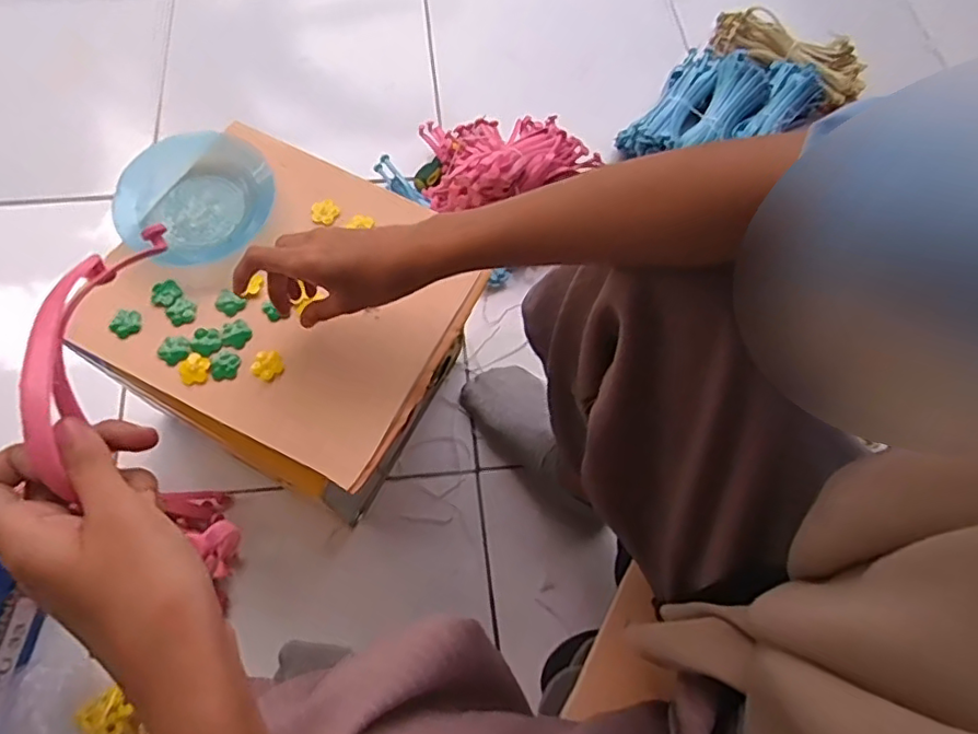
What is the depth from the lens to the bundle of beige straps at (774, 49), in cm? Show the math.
Edge pixels: (721, 13), (863, 90)
Actual span across the line of sight ~ 23.6 cm
Span in the image = sqrt((863 - 721)**2 + (90 - 13)**2) = 162 px
Focal length ~ 630 px
Depth = focal length * actual span / span in the image = 630 * 23.6 / 162 = 91.8 cm
